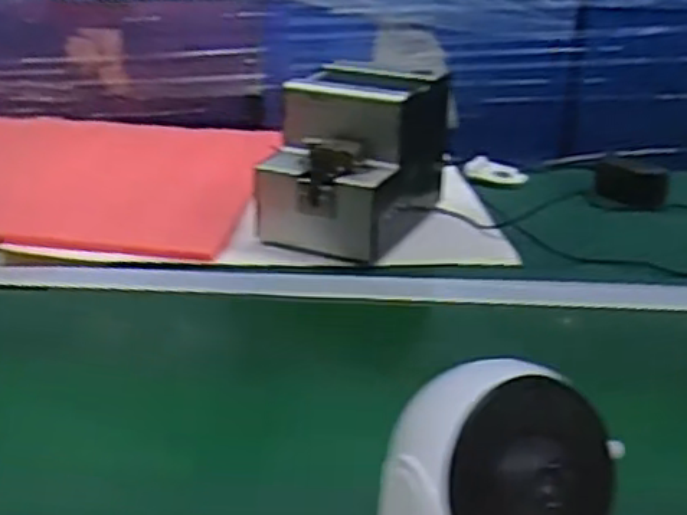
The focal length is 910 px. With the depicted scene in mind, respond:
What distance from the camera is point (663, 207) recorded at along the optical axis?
3.162 feet

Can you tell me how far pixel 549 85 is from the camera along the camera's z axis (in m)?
1.209

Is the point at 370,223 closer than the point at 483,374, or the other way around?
the point at 483,374

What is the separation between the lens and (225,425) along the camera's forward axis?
1.296m

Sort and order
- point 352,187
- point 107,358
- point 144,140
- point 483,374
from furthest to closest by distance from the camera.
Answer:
point 107,358 → point 144,140 → point 352,187 → point 483,374

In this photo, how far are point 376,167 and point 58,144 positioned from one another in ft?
1.757

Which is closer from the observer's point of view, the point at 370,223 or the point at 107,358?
the point at 370,223

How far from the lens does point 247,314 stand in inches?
50.55

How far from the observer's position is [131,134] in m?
1.200

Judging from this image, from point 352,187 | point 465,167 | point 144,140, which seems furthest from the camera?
point 144,140

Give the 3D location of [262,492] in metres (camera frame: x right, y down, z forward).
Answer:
(-0.114, 0.332, 1.275)

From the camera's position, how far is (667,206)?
38.03 inches

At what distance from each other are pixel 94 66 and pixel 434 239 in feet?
1.831

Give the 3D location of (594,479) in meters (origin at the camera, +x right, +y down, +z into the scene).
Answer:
(0.119, 0.105, 0.434)

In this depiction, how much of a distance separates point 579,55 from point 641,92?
0.343 feet

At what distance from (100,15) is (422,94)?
0.511 metres

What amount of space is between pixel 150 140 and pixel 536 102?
0.516 metres

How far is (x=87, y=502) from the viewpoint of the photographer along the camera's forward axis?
132.2 centimetres

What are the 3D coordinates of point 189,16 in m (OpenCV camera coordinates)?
(-0.198, -0.310, 1.159)

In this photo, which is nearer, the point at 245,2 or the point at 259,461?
the point at 245,2

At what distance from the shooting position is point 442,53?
1187 mm

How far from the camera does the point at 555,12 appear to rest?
3.788 feet

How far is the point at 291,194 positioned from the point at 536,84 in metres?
0.504
